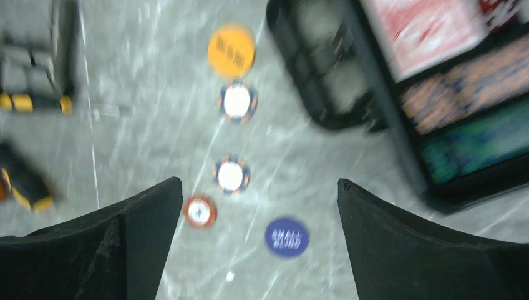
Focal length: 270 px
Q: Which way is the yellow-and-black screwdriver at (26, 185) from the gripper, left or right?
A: Left for the yellow-and-black screwdriver at (26, 185).
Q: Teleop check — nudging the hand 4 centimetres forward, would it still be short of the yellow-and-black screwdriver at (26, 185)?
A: Yes
